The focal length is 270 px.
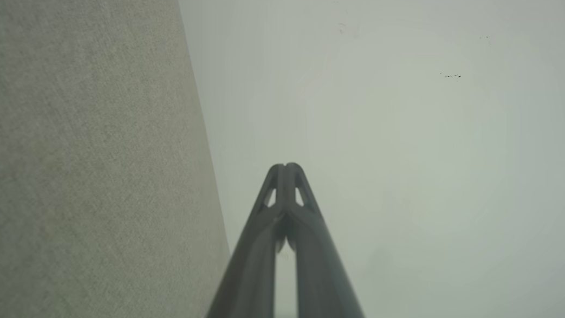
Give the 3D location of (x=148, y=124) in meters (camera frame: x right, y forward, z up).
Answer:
(-0.120, 0.239, 0.031)

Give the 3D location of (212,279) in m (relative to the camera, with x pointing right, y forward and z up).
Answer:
(-0.108, 0.411, -0.184)

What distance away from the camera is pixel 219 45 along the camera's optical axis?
540mm

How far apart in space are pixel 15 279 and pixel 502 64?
2.502ft

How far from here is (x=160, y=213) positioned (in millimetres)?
261

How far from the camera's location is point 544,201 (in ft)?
2.340

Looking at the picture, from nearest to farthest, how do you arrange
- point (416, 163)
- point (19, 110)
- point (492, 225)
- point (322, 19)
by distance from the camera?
1. point (19, 110)
2. point (322, 19)
3. point (416, 163)
4. point (492, 225)

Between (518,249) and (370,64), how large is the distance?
2.780 ft

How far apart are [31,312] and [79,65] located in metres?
0.144

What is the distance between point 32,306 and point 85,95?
12.5 cm

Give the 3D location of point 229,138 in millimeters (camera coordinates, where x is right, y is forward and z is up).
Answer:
(-134, 668, 51)

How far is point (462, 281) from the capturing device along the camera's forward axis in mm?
941

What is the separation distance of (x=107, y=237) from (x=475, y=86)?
0.693m

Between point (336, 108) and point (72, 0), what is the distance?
1.696 feet

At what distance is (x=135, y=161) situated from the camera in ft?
0.732

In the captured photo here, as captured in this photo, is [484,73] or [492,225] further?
[492,225]

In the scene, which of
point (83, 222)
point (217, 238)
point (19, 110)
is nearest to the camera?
point (19, 110)

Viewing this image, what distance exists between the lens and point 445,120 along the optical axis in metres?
0.602

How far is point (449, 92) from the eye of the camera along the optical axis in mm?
565

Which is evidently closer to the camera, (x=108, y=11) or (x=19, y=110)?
(x=19, y=110)

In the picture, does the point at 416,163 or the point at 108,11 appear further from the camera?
the point at 416,163

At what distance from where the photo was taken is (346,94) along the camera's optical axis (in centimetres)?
58.6

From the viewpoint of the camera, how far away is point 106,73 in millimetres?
188
